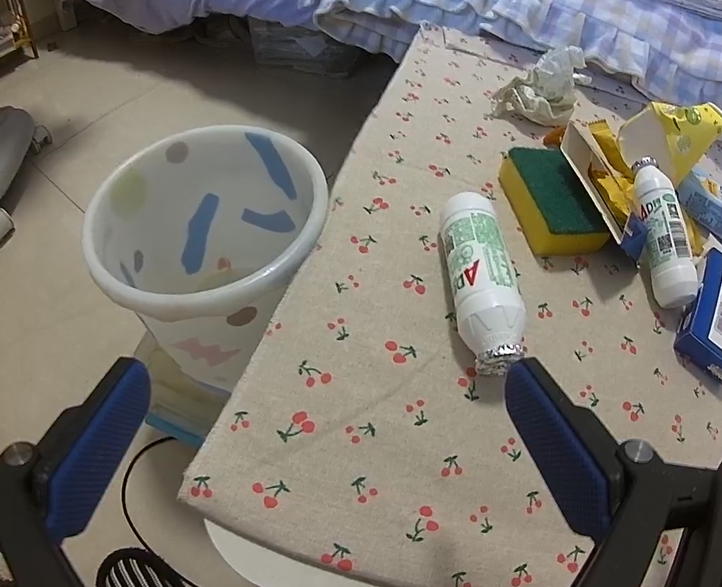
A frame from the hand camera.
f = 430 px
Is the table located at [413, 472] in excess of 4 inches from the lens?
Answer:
Yes.
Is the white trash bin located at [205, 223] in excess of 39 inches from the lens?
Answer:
No.
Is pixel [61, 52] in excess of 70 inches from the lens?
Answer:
No.
